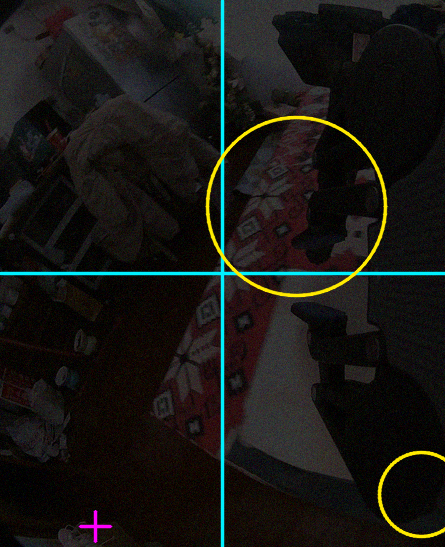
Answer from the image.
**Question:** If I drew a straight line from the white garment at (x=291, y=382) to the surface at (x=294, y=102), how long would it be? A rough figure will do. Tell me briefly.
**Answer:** 60 inches or so.

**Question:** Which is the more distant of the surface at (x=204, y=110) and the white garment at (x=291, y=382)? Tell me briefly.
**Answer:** The surface at (x=204, y=110) is further away.

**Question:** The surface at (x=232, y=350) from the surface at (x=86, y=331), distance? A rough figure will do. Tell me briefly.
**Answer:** Around 53 inches, point to point.

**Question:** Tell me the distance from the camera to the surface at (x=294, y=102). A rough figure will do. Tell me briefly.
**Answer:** Somewhere near 48 inches.

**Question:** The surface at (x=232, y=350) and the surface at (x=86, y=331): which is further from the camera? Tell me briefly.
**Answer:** That's the surface at (x=86, y=331).

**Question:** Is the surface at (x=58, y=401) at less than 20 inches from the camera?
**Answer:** No

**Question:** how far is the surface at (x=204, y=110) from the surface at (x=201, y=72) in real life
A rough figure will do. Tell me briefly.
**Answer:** It's about 12 inches.

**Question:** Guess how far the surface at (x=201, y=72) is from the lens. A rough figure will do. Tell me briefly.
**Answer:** Somewhere near 50 inches.

